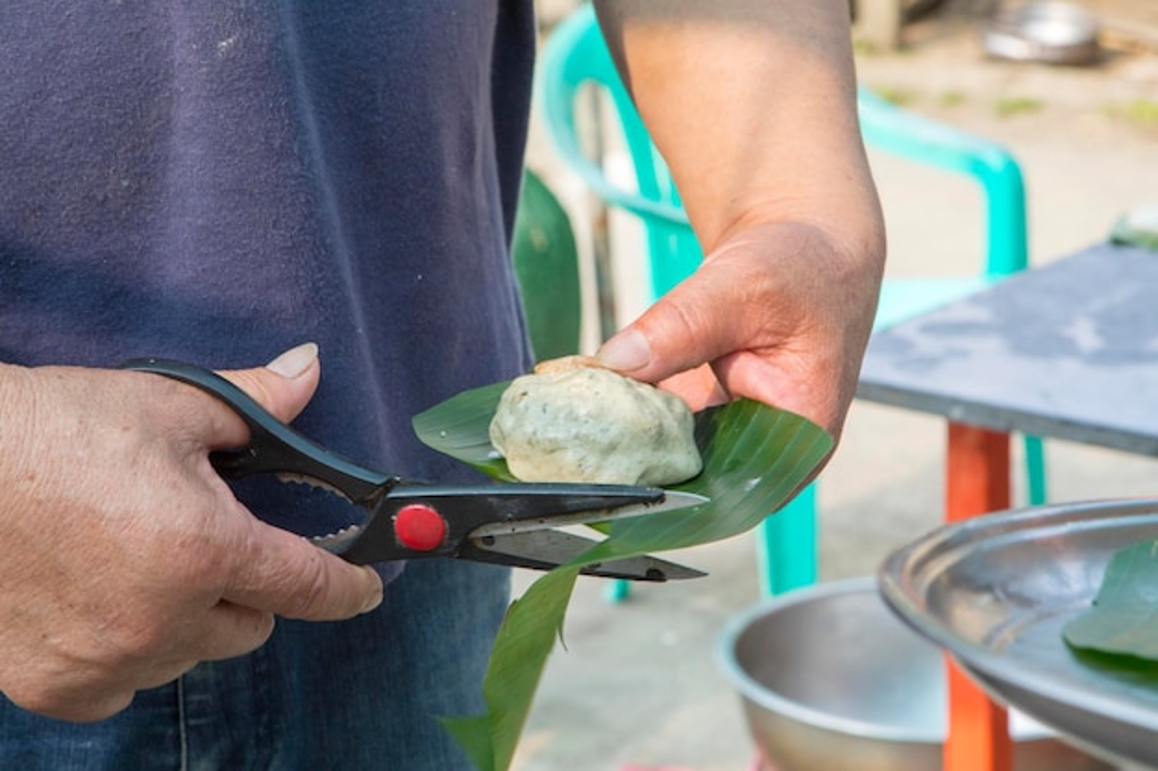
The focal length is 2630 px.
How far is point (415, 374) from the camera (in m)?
0.96
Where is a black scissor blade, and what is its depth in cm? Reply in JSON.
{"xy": [570, 550], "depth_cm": 88.3}
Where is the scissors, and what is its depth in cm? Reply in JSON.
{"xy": [433, 509], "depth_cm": 84.0}
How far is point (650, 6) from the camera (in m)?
1.02
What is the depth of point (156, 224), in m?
0.88
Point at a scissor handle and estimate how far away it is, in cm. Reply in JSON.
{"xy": [272, 440], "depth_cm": 85.5}
